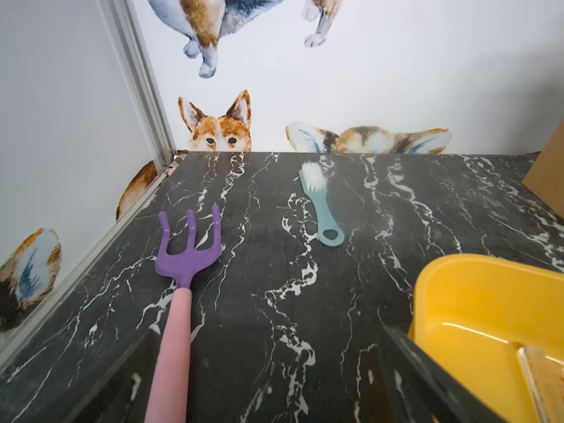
How much farther away does the spot at pixel 195,106 sit than the spot at pixel 473,390? Roughly is fine.
0.27 m

Which is nearer to the camera, would you say: the spot at pixel 84,179 or the spot at pixel 461,399?
the spot at pixel 461,399

How much distance separates the camera from the spot at pixel 168,360? Roughly is fine.
0.17 m

How much farther away does the spot at pixel 96,267 sit than the spot at pixel 541,386? Roughly is fine.
0.09 m

